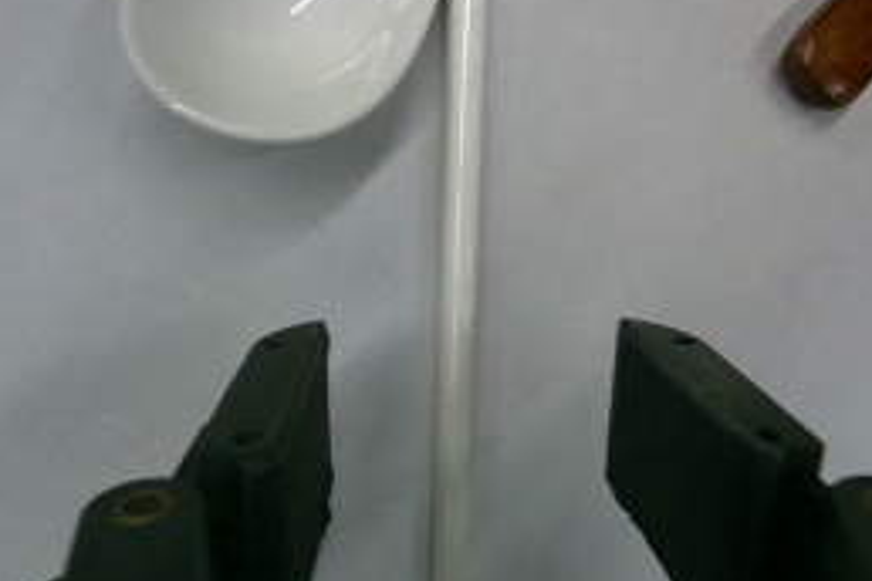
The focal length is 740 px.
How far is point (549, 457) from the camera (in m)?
0.129
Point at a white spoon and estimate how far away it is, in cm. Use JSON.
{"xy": [275, 11], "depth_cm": 12.7}
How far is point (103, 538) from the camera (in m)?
0.062
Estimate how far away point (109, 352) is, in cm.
12.3
